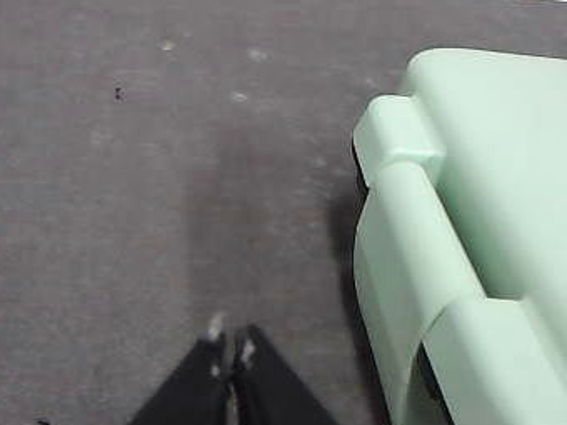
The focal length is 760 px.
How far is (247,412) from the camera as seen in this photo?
0.335 feet

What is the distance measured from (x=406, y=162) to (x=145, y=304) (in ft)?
0.383

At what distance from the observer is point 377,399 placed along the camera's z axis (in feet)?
0.931

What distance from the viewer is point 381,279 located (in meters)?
0.273

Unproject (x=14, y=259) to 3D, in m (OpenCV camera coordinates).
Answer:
(-0.112, 0.020, 0.311)

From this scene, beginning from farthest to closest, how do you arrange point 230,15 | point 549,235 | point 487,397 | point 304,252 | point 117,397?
point 230,15, point 304,252, point 117,397, point 549,235, point 487,397

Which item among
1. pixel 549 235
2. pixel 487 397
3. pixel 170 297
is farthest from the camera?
pixel 170 297

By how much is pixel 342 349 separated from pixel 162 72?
24.9cm

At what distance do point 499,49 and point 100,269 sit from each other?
406mm

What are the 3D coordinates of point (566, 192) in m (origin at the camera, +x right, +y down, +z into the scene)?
(0.091, -0.007, 0.253)

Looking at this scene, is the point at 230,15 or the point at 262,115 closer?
the point at 262,115

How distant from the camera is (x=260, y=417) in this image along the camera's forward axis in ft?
0.299

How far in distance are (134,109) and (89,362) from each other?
0.644 feet

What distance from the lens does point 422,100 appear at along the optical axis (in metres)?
0.313

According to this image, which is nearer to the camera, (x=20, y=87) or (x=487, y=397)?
(x=487, y=397)

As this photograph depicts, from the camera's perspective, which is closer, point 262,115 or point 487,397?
point 487,397

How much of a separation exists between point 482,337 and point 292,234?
162 millimetres

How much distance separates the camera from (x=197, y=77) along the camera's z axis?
1.581ft

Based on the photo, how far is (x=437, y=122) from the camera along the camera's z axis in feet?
0.969

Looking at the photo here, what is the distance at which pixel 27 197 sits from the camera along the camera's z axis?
347mm

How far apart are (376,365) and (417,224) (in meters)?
0.069

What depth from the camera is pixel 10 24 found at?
50.5 cm

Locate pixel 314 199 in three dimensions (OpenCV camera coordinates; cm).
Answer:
(1.6, -0.7, 38.6)
